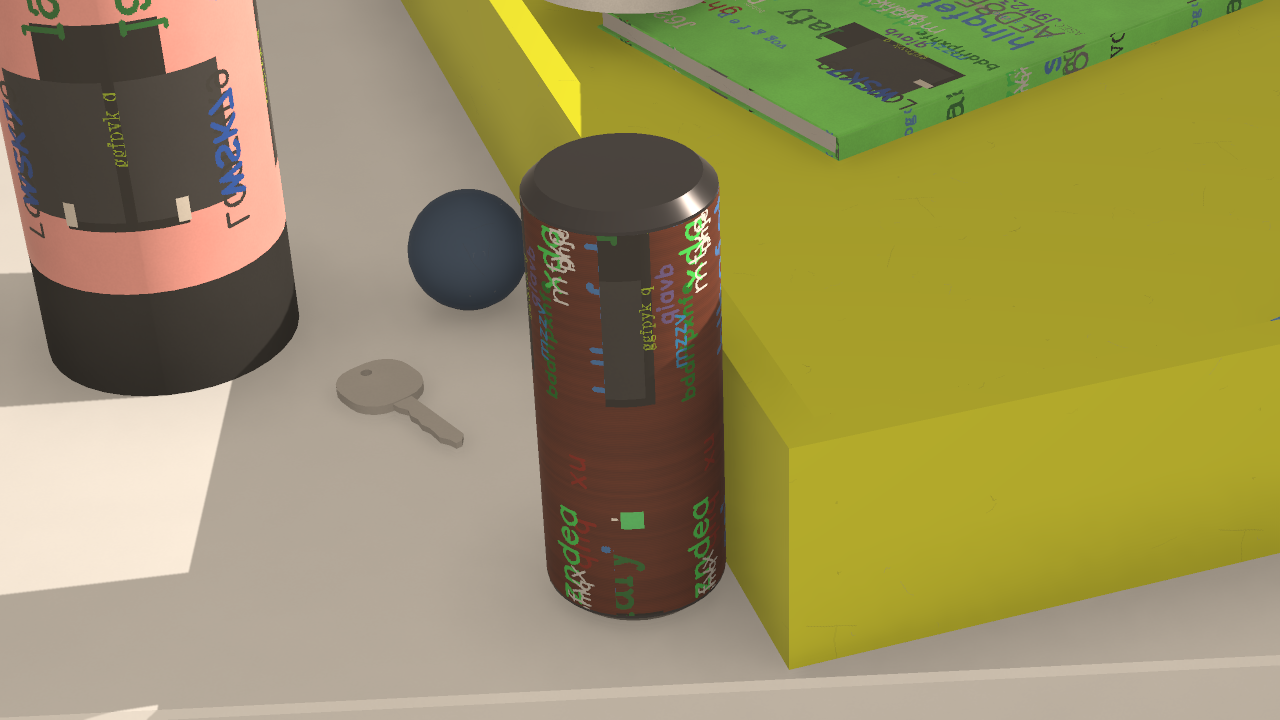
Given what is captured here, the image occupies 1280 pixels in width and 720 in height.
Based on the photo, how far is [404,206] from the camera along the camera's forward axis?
0.857 m

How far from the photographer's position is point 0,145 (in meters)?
0.914

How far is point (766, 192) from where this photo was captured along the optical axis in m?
0.849

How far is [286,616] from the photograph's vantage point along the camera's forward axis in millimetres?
645

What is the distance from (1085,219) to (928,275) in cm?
7.3

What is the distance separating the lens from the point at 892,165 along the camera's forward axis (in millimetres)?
865

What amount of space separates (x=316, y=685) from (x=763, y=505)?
0.135m

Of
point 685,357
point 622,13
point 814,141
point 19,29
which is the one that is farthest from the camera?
point 622,13

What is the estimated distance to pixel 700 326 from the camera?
1.940ft

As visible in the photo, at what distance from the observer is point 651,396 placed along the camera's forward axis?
0.593m

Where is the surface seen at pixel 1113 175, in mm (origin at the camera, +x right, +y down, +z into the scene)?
(182, -71, 851)

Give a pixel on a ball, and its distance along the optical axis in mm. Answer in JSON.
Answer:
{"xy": [467, 249], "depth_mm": 761}

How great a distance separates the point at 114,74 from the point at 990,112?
374 mm

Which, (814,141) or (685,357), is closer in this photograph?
(685,357)

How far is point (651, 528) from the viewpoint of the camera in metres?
0.616

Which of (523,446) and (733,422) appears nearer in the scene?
(733,422)

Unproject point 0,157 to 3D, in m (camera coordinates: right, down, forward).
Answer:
(-0.262, -0.083, 0.905)

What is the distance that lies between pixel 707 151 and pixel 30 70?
28.9 cm
